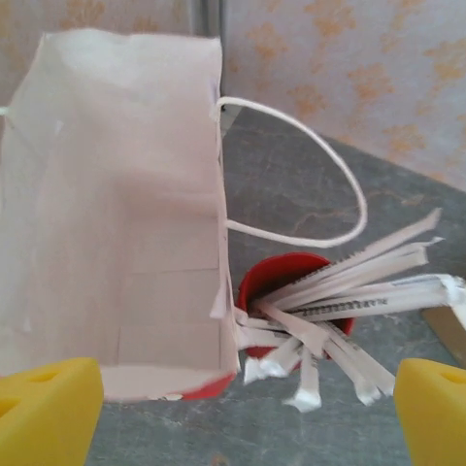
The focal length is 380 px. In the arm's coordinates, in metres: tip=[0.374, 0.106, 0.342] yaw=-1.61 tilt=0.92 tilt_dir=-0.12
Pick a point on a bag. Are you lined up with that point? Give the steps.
Bag: at (102, 233)
Where the gripper would land, going straight down: (218, 412)
Error right in the image ≈ -0.116 m
Error up in the image ≈ 0.153 m
Image right, in the arm's axes = (cos(yaw), sin(yaw)) = (cos(-1.61), sin(-1.61)) = (-0.039, -0.999)
Image up, in the arm's axes = (-sin(yaw), cos(yaw)) = (0.999, -0.039)
Move = error right × image right + error up × image up = -0.116 × (-0.039, -0.999) + 0.153 × (0.999, -0.039) = (0.157, 0.110) m
Goal = tip + move = (0.374, 0.106) + (0.157, 0.110) = (0.531, 0.216) m
Length of the move = √(0.157² + 0.110²) = 0.192 m
Lined up (within 0.02 m)? 0.192 ≥ 0.02, so no
